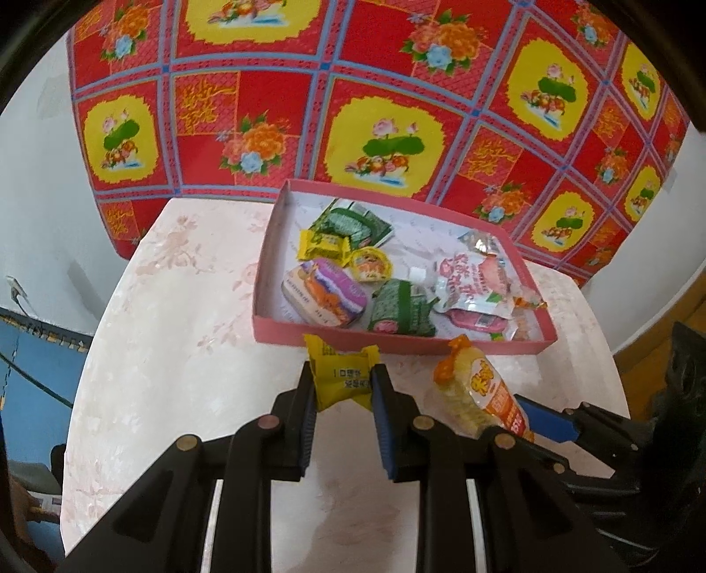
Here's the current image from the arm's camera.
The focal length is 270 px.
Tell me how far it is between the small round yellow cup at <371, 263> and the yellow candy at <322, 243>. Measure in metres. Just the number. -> 0.044
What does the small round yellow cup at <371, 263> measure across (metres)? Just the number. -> 0.039
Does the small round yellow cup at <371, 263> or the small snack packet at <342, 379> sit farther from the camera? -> small round yellow cup
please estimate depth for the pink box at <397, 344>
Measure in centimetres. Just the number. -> 18.2
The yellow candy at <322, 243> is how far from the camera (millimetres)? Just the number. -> 224
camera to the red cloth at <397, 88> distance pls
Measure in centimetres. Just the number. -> 18.3
